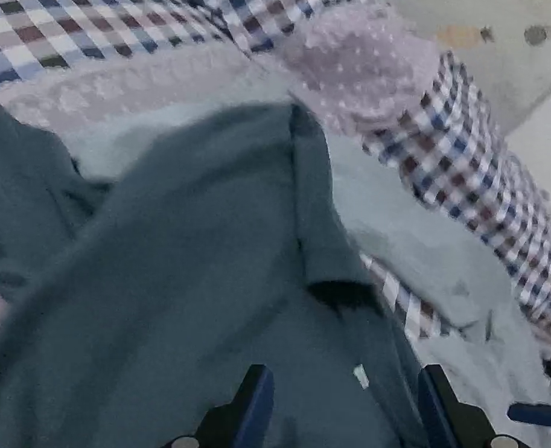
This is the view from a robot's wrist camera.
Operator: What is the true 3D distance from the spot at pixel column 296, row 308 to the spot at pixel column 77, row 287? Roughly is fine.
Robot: 11 cm.
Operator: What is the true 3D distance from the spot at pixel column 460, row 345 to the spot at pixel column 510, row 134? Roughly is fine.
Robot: 89 cm.
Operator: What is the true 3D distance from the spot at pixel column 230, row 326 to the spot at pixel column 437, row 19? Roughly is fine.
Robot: 110 cm.
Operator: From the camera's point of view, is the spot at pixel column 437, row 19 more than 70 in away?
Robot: No.
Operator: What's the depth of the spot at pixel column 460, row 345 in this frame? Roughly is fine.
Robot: 40 cm.
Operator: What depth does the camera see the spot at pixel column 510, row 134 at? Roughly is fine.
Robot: 98 cm.
